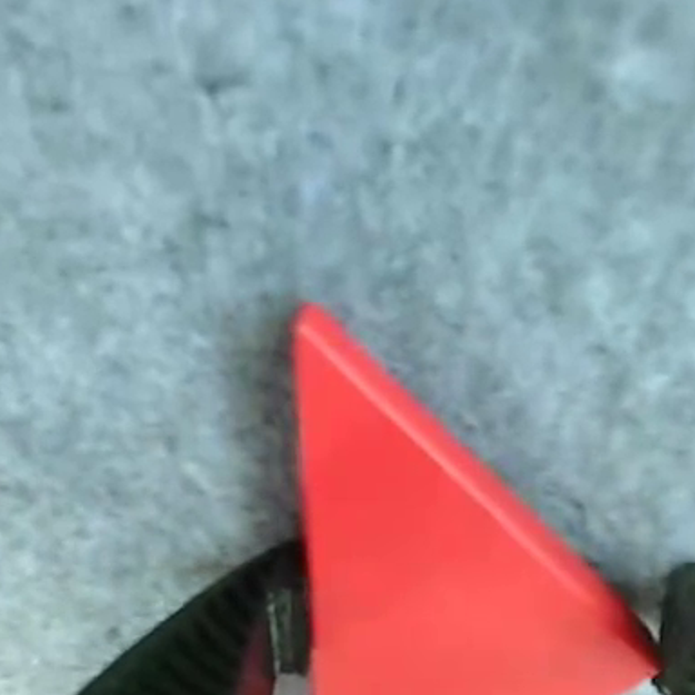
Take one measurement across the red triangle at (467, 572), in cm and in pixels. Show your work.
Physical span ≈ 3.7 cm
Edges: (311, 580), (589, 566)
Apparent span = sqrt((589 - 311)^2 + (580 - 566)^2) = 278 px
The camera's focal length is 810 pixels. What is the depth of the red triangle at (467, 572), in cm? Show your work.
Distance from the camera = focal length * physical span / apparent span = 810 * 3.7 / 278 = 10.8 cm
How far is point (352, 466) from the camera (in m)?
0.099
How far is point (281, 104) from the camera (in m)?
0.088
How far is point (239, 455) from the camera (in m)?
0.109
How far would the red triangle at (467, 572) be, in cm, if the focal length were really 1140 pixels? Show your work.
Distance from the camera = focal length * physical span / apparent span = 1140 * 3.7 / 278 = 15.2 cm
